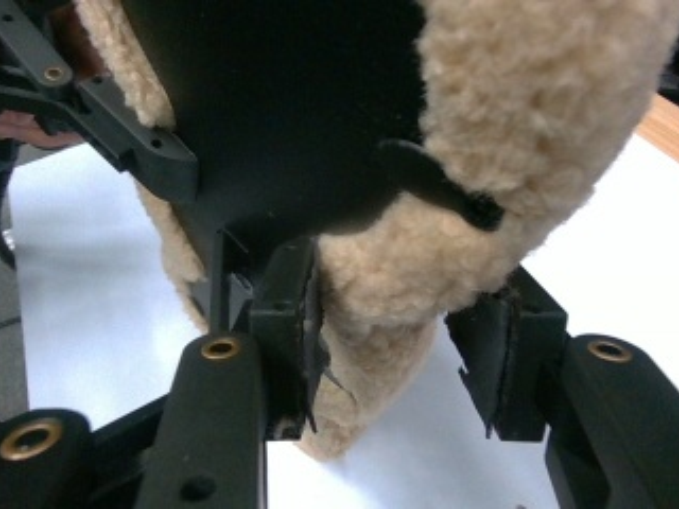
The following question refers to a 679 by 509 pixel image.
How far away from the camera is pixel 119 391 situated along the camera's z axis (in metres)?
0.281

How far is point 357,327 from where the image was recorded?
4.63 inches

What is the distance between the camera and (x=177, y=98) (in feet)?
0.412

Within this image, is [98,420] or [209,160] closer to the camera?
[209,160]

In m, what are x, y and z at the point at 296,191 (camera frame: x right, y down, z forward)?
(-0.011, -0.015, 0.113)

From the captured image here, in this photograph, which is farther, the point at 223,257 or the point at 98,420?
the point at 98,420

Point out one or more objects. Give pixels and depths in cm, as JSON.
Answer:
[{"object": "small black strap", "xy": [438, 179], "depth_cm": 8.3}]

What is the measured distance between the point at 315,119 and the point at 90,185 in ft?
1.194

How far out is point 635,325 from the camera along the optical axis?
11.32 inches

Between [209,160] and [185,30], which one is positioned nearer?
[185,30]

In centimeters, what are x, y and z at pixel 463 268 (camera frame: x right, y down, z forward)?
(2.3, 0.3, 8.4)

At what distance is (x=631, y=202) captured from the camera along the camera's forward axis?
0.349m

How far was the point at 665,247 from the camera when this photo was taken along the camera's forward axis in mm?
322

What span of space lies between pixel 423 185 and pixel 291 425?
4.9 cm

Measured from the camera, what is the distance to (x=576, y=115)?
6.5 cm

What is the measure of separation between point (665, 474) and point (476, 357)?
0.135 ft

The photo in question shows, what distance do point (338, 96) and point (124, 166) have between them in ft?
0.260

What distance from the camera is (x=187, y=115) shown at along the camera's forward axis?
0.126 m
